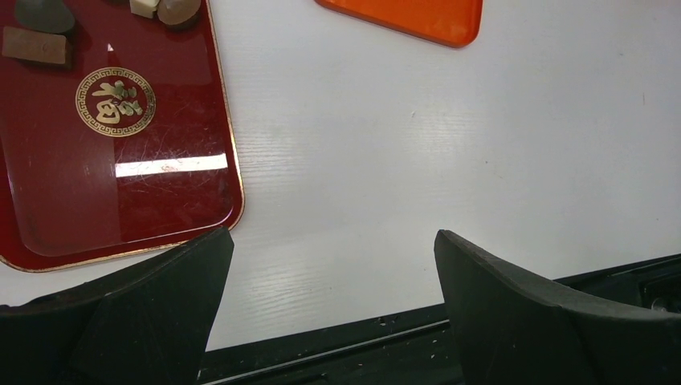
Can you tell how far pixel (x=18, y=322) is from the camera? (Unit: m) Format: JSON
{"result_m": 0.053}
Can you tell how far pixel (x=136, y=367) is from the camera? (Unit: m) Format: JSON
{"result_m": 0.082}
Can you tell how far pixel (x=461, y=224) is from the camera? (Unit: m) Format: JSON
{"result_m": 0.364}
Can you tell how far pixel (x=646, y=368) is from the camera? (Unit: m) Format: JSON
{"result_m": 0.049}
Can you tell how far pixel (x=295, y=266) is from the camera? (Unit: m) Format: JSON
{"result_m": 0.310}
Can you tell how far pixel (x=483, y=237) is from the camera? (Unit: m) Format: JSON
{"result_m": 0.371}
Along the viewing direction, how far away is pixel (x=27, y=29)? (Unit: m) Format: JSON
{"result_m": 0.252}
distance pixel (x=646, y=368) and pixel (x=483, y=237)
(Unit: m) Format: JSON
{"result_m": 0.339}
